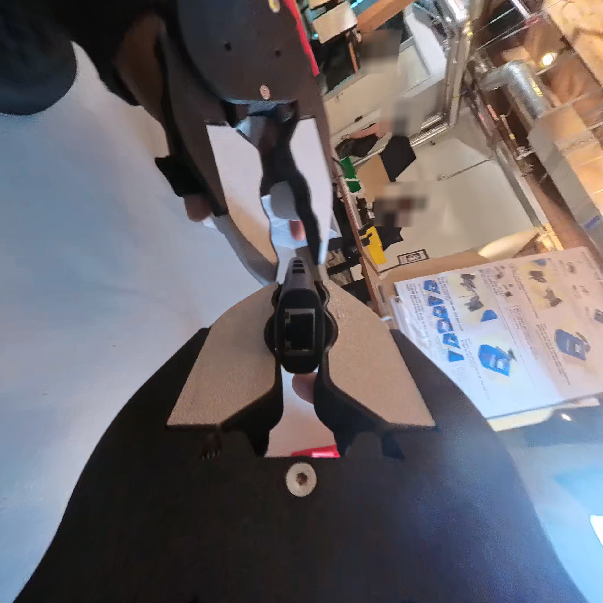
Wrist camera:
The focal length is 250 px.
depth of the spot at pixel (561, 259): 54.4 centimeters.
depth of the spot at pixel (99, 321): 16.7 centimeters.
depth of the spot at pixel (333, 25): 207.3 centimeters.
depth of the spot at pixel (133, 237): 20.9 centimeters.
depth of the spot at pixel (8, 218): 14.3 centimeters.
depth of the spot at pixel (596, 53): 231.2 centimeters.
